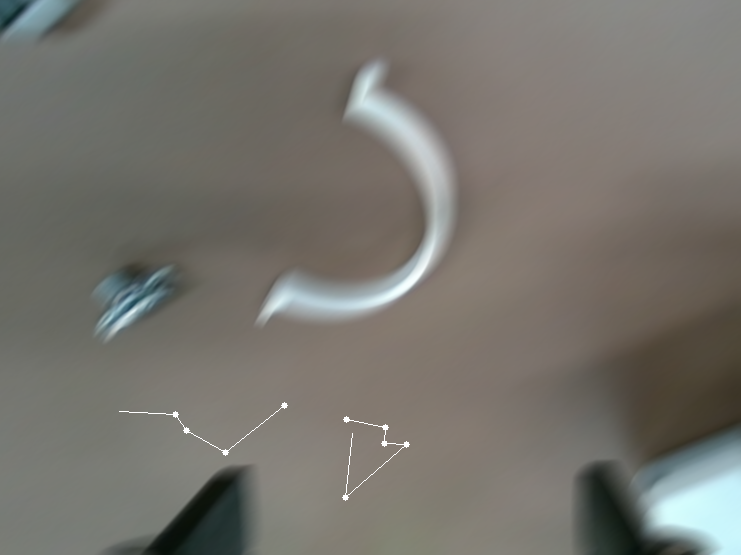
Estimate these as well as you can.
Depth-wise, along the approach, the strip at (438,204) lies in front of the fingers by 227 mm.
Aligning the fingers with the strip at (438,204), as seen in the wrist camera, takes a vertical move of 86 mm up.
